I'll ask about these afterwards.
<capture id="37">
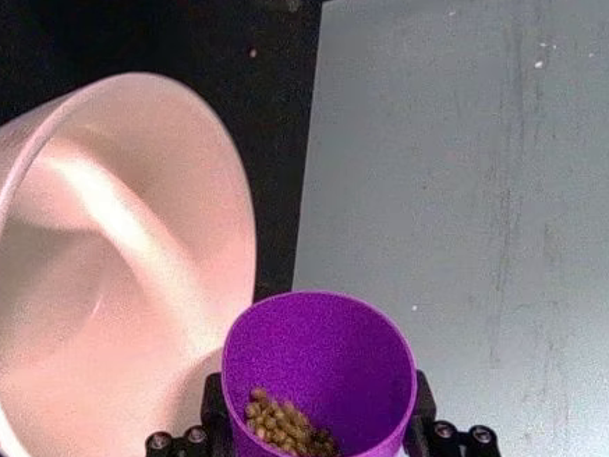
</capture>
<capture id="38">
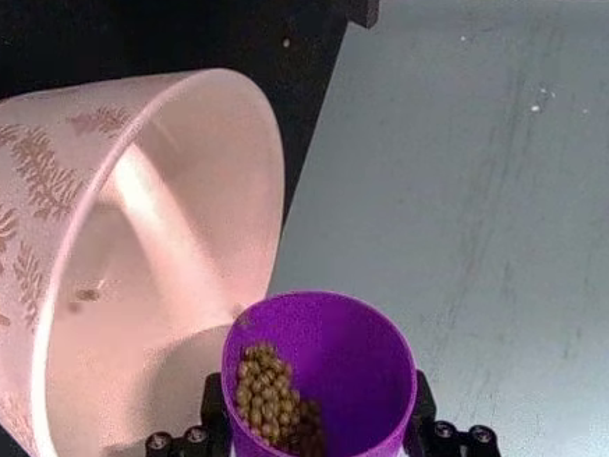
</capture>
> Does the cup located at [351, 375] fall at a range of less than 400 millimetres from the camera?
Yep
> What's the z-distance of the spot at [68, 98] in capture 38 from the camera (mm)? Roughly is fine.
152 millimetres
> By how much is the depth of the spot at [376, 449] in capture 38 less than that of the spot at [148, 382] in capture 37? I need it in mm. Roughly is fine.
90 millimetres
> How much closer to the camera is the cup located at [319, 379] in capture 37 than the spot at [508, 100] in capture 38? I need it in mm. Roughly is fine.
567 millimetres
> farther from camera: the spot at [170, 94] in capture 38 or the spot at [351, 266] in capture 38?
The spot at [351, 266] in capture 38
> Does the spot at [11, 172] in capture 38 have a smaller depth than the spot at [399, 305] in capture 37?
Yep
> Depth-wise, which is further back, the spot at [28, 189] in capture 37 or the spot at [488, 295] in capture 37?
The spot at [488, 295] in capture 37
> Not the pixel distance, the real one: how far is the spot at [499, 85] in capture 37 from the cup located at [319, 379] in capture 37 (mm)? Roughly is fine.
648 millimetres
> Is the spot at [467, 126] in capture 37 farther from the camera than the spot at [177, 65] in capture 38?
Yep
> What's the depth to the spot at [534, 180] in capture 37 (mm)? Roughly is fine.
690 millimetres
